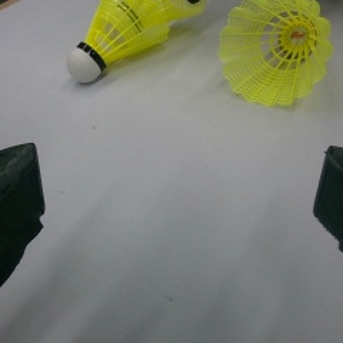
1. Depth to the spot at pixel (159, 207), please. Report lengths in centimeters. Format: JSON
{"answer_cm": 15.9}
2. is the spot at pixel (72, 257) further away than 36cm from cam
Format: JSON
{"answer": false}
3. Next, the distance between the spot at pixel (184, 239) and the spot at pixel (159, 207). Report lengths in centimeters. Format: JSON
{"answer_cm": 2.3}
